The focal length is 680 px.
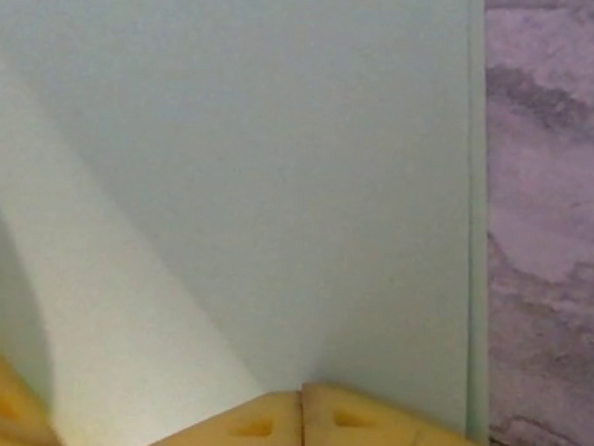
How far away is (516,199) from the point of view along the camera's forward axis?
69 mm

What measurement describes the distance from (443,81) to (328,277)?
3.0 cm

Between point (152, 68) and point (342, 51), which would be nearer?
point (342, 51)

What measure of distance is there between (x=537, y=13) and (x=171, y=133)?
0.184 ft

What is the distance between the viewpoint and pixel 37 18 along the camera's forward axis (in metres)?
0.116

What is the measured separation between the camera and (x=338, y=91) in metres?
0.079

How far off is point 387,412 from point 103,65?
6.7cm

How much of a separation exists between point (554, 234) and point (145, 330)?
75 mm

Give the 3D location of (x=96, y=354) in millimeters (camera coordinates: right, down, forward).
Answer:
(-38, 25, 132)

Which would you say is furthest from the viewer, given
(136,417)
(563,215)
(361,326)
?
(136,417)

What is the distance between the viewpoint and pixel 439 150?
0.073 meters

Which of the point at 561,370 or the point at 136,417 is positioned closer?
the point at 561,370

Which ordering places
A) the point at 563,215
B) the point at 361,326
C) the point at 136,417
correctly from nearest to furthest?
the point at 563,215 → the point at 361,326 → the point at 136,417

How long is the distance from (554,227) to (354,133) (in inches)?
0.97

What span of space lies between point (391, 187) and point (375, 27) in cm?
1.8

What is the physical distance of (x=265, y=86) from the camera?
8.6 cm

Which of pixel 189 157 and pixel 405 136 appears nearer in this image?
pixel 405 136

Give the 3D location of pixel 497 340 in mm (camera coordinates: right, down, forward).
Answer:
(22, 13, 75)

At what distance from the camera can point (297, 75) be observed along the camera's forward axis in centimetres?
8.2

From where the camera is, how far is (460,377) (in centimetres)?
7.9

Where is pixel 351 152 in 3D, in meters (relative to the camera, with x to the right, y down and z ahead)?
(0.006, -0.008, 0.080)

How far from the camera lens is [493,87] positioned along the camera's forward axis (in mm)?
67

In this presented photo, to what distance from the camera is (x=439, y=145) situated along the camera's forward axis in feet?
0.239
